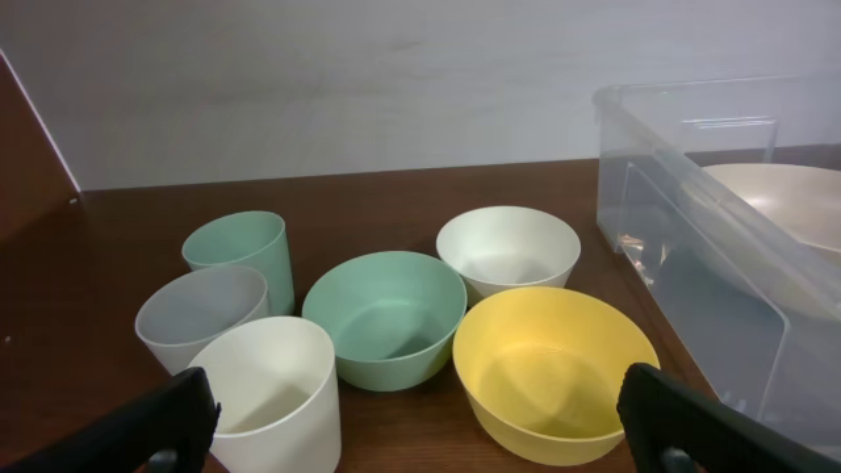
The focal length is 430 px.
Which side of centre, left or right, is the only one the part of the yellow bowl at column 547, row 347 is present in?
right
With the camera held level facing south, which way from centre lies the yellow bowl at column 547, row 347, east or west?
west
